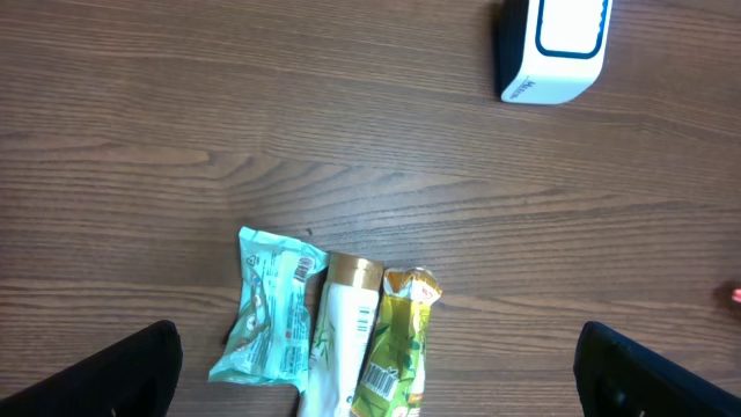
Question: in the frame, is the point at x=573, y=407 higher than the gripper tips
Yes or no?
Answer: no

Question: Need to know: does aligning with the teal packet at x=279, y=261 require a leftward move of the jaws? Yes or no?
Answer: yes

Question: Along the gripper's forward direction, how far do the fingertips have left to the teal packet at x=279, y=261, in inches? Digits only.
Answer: 7.7

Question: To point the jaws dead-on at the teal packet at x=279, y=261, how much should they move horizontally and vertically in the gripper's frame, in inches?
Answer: left by 3.1 and down by 4.2

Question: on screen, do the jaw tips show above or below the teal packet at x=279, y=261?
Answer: below

